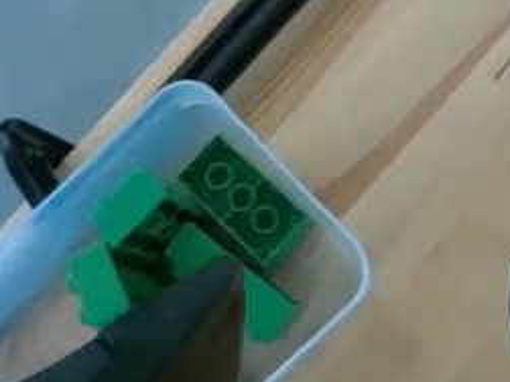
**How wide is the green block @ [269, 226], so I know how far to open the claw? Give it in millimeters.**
roughly 31 millimeters

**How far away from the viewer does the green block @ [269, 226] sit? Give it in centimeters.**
roughly 31.6 centimeters

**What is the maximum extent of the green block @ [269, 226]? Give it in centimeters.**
roughly 6.7 centimeters

